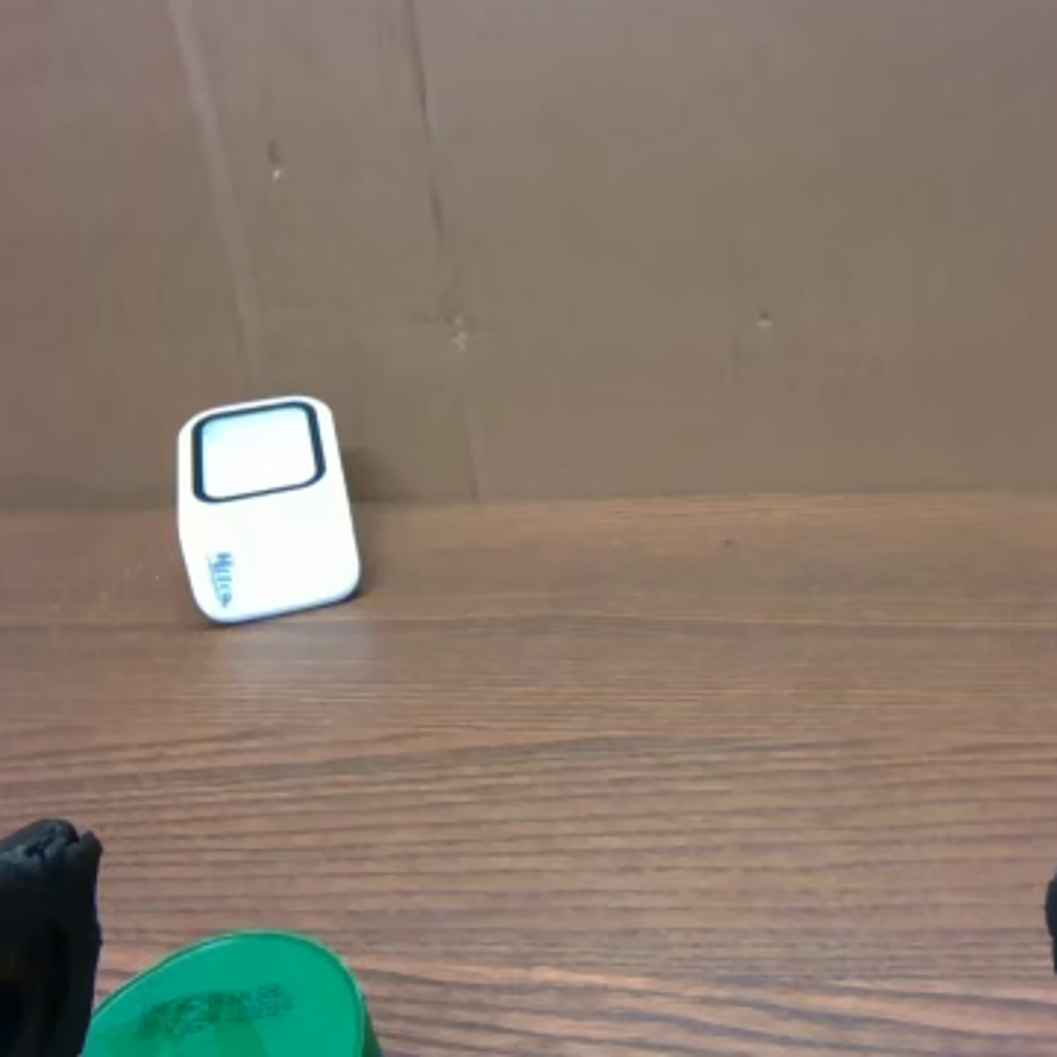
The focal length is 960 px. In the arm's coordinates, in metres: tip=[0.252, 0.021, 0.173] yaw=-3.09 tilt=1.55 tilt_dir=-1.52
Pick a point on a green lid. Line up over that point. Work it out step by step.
Green lid: pixel (251, 996)
Going straight down, the gripper lands: below the picture
Error right in the picture: about -0.084 m
Error up in the picture: about 0.070 m
Picture right, in the arm's axes = (cos(yaw), sin(yaw)) = (cos(-3.09), sin(-3.09)) = (-0.999, -0.052)
Picture up, in the arm's axes = (-sin(yaw), cos(yaw)) = (0.052, -0.999)
Move = error right * picture right + error up * picture up = -0.084 * (-0.999, -0.052) + 0.070 * (0.052, -0.999) = (0.088, -0.066) m
Goal = tip + move = (0.252, 0.021) + (0.088, -0.066) = (0.340, -0.045) m
Length of the move = sqrt(0.088^2 + (-0.066)^2) = 0.110 m
Lined up before moving (within 0.02 m)? 0.110 >= 0.02, so no
